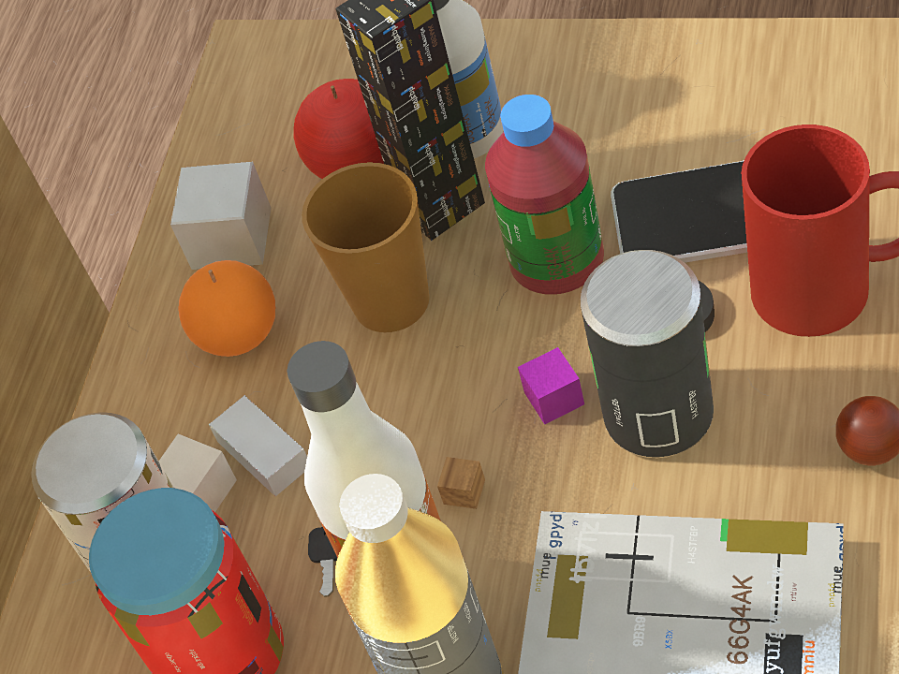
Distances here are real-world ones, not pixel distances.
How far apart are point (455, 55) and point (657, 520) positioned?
1.106 ft

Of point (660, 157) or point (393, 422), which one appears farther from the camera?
point (660, 157)

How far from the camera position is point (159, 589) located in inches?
36.01

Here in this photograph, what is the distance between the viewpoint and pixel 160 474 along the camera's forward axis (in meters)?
1.004

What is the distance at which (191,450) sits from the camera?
42.71 inches

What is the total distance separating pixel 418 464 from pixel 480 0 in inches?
57.71

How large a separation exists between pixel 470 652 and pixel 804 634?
0.603 ft

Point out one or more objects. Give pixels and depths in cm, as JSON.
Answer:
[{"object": "cup", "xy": [365, 220], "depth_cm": 114.5}]

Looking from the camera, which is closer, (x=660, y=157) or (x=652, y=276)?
(x=652, y=276)

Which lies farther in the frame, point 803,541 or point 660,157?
point 660,157

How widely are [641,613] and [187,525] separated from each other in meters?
0.252

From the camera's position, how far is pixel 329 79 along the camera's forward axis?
1.303 metres

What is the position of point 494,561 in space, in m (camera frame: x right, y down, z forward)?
(0.026, 0.130, 1.040)

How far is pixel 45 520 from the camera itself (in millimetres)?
1115

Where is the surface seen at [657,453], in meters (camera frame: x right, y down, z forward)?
(0.122, 0.068, 1.052)

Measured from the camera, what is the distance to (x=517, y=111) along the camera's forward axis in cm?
106.0

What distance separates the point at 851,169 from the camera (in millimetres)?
1049

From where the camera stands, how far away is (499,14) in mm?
2281
